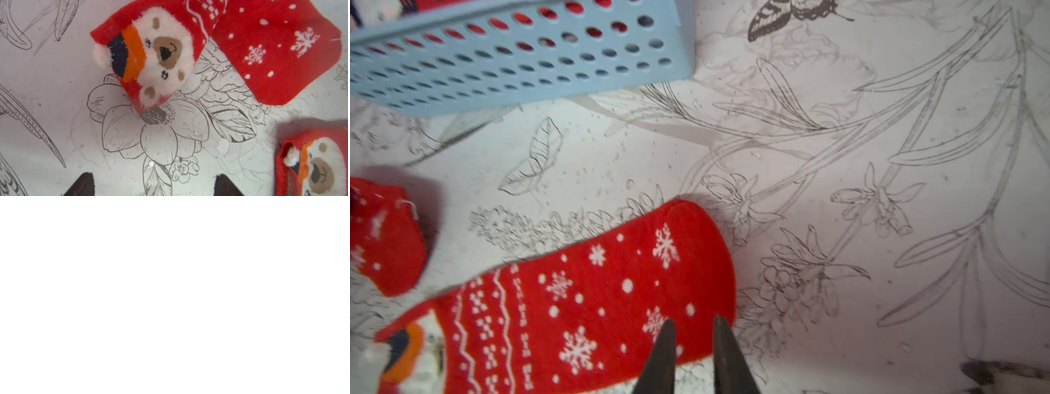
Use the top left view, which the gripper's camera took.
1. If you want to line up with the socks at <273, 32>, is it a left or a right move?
It's right for the socks at <273, 32>.
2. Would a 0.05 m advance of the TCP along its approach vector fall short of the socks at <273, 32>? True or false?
True.
